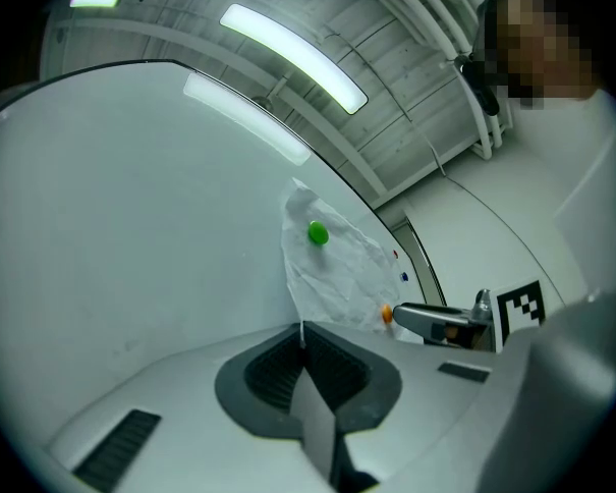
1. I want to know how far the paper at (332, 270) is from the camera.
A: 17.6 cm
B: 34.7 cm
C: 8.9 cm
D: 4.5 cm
A
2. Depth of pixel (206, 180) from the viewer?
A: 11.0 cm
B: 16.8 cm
A
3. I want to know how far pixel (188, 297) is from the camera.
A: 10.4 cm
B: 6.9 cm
B
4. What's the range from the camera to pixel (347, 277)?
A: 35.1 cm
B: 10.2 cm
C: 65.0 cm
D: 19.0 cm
D
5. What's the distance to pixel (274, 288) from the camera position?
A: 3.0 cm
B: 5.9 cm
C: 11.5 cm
C
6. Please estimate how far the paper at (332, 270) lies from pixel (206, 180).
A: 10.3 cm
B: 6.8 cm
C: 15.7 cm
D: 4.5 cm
C
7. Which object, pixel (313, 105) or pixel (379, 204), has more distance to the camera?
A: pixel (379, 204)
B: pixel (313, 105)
A
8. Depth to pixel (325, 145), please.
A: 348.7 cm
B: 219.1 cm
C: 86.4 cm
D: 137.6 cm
D
